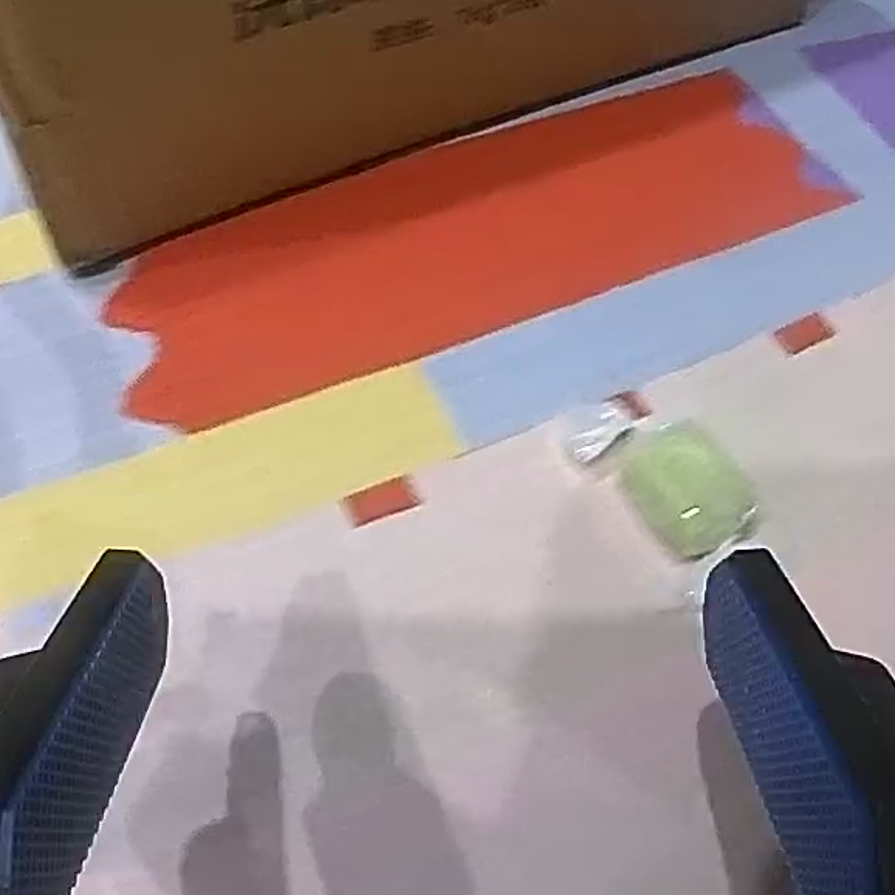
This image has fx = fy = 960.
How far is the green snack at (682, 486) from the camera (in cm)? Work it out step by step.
Real size ~ 2.0 cm
Edges: (644, 519), (723, 452)
Apparent size = sqrt((723 - 644)**2 + (519 - 452)**2) = 104 px
Depth = focal length * real size / apparent size = 960 * 2.0 / 104 = 18.5 cm
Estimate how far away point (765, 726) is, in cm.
9.4
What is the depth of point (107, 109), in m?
0.188
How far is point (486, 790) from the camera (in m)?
0.142
